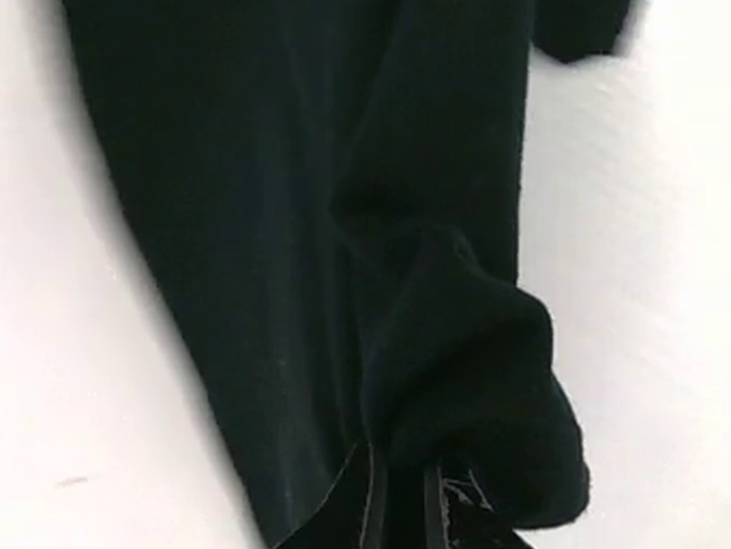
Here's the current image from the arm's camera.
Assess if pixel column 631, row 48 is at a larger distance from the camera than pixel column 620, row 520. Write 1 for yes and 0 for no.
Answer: 0
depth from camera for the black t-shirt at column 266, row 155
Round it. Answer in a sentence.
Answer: Its depth is about 0.28 m.
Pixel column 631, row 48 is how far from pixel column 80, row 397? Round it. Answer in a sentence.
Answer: It comes to 0.25 m.
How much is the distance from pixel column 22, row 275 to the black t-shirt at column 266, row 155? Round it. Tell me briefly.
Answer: approx 0.13 m
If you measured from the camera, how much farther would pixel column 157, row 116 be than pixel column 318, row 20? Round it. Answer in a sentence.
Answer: That's about 0.05 m.
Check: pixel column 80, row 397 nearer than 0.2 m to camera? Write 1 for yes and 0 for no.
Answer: 0
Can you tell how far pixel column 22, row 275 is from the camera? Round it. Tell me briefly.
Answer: Close to 0.34 m.
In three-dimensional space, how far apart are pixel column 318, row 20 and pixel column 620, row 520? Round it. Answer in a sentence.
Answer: It's about 0.21 m.
